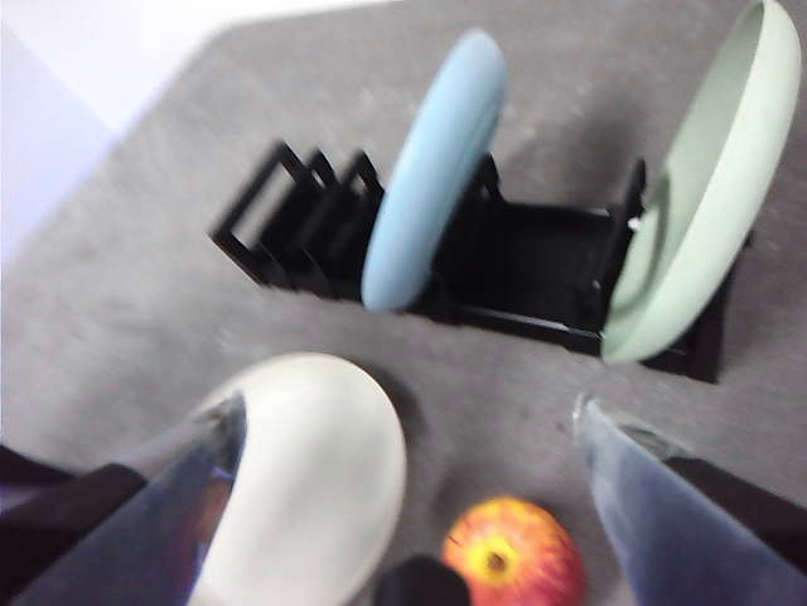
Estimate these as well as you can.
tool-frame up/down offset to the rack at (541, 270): down 6.3 centimeters
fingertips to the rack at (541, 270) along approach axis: 29.8 centimeters
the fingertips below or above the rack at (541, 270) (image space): below
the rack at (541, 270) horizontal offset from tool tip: right 9.9 centimeters
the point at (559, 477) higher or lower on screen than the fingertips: lower
